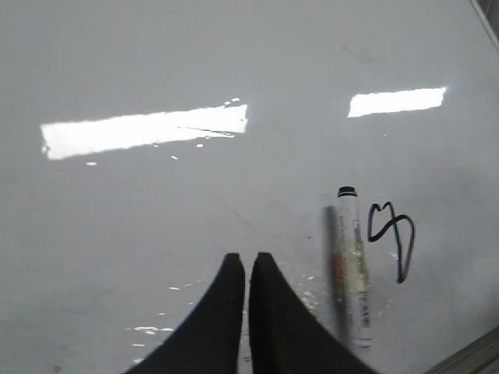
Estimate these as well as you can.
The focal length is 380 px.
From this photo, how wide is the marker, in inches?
0.7 inches.
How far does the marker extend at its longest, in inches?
4.7 inches.
